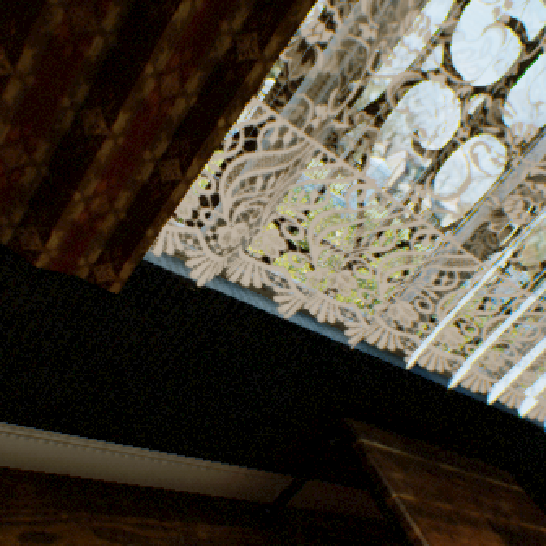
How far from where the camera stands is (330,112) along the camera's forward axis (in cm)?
136

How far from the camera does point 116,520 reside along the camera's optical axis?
5.01 ft

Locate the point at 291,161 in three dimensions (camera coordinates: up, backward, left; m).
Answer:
(0.29, -1.39, -0.04)

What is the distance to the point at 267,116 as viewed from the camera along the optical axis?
1597mm

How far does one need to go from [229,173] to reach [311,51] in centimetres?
42

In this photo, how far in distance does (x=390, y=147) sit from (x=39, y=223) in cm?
6892

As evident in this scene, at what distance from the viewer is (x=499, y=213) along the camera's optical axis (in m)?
1.88

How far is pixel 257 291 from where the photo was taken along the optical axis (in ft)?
5.21

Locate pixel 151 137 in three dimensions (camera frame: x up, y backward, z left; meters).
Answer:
(0.26, -0.99, 0.24)

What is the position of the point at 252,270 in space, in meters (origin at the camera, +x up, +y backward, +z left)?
(0.01, -1.57, 0.07)

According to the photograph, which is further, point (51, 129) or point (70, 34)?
point (51, 129)

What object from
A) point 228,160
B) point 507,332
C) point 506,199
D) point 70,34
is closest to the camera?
point 70,34

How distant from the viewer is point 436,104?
64.5 meters

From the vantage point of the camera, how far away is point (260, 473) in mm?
1970

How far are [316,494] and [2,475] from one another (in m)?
1.31

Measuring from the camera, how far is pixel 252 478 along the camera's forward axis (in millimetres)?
1957

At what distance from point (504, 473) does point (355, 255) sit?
4.24 ft

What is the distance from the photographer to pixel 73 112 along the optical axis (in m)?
0.93

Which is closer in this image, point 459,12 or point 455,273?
point 459,12

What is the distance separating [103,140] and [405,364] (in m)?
1.47

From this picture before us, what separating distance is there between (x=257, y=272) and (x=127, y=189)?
2.07 feet

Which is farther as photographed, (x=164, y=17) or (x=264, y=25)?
(x=264, y=25)

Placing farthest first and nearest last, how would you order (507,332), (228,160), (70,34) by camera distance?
1. (507,332)
2. (228,160)
3. (70,34)
